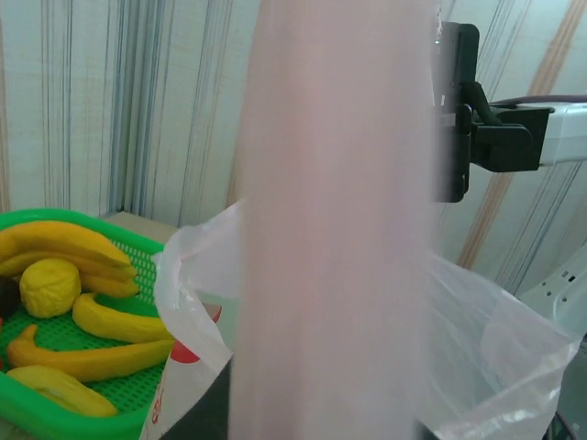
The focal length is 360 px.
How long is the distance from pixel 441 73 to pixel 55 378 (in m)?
0.45

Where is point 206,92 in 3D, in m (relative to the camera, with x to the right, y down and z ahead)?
(-0.176, -0.266, 0.755)

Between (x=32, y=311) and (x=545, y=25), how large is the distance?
89.7 cm

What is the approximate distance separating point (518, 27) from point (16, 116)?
84.3 cm

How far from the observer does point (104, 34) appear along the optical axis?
66.5 centimetres

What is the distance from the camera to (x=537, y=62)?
62.8cm

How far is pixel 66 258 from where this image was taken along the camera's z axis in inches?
18.50

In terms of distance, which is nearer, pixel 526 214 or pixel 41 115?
pixel 41 115

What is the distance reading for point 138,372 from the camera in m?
0.41

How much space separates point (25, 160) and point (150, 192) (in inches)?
11.38

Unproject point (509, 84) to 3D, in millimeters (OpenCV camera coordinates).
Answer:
(401, -243, 646)

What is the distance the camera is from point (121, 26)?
2.305 feet

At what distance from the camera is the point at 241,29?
2.318 ft

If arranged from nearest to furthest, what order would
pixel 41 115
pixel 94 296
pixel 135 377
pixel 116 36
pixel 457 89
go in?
pixel 457 89 < pixel 135 377 < pixel 94 296 < pixel 41 115 < pixel 116 36

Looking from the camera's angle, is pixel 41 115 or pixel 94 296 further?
pixel 41 115

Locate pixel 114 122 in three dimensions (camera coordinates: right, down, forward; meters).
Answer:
(-0.378, -0.205, 0.764)

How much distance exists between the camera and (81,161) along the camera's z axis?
70.1 cm

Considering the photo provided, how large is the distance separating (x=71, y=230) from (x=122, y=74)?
42.8 centimetres

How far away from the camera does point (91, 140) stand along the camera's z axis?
713 millimetres

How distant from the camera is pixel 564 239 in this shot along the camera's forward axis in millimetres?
707

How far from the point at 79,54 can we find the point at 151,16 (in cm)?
18.1

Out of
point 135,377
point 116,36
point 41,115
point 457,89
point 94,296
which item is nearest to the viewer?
point 457,89
